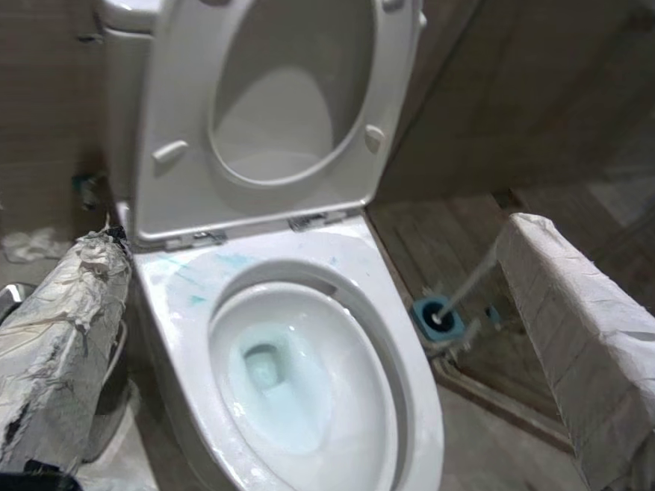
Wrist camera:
[INFO] dist the bowl @ (422, 416) to point (373, 49): 496 mm
[INFO] the bowl @ (422, 416) range from camera: 689 mm
[INFO] point (369, 479) distance to camera: 695 mm
[INFO] camera range to point (526, 110): 1388 mm
[INFO] nearer the camera, point (174, 253) or point (148, 137): point (148, 137)
[INFO] camera distance difference point (488, 307) vs point (331, 354): 198 mm
[INFO] direct distance point (488, 307)–point (526, 110): 630 mm
